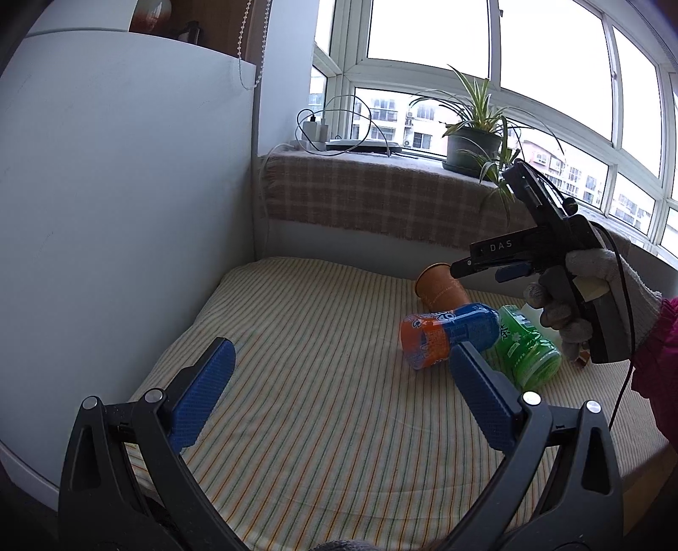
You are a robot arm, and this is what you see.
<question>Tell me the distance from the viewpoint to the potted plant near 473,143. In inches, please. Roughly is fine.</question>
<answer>19 in</answer>
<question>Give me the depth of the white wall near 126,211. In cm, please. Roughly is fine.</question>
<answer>23 cm</answer>
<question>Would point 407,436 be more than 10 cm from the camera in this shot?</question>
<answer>Yes</answer>
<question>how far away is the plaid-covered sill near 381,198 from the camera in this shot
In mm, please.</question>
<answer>460 mm</answer>
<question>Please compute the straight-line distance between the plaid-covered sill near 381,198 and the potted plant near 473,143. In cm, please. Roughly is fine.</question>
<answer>27 cm</answer>
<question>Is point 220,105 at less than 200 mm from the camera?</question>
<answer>No</answer>
